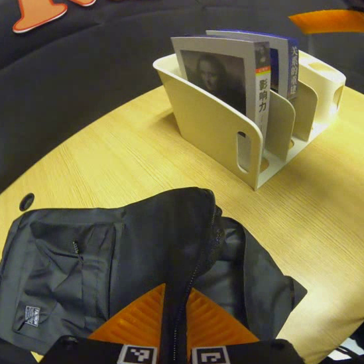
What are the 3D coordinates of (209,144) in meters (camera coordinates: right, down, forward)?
(0.047, -0.075, 0.360)

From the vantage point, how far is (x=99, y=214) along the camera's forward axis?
1.043ft

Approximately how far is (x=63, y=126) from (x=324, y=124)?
65.0 cm

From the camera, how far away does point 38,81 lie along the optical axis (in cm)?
35.9

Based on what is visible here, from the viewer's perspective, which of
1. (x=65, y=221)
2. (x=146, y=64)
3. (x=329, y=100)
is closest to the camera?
(x=65, y=221)

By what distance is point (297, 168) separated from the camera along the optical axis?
33.9 centimetres

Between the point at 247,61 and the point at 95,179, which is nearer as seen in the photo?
the point at 247,61

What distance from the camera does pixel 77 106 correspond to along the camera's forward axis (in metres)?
0.481

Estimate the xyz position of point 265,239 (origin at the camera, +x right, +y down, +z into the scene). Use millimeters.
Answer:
(119, 90, 275)

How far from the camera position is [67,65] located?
0.378 meters

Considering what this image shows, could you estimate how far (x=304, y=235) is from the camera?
0.265m

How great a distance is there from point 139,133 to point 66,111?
21.7 cm

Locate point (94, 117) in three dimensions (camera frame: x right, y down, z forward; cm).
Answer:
(-24.3, -21.3, 54.2)

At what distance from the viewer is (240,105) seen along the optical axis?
0.269m

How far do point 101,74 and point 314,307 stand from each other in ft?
2.234

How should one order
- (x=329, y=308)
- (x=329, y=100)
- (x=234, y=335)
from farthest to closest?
(x=329, y=100) → (x=329, y=308) → (x=234, y=335)

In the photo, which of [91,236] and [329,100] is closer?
[91,236]

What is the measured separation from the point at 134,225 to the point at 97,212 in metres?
0.074

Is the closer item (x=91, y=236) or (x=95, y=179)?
(x=91, y=236)

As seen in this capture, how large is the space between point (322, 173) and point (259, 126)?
16.3 cm

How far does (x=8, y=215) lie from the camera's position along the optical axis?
0.418m

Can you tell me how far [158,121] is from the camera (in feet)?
1.603

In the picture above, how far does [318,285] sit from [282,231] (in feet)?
0.353
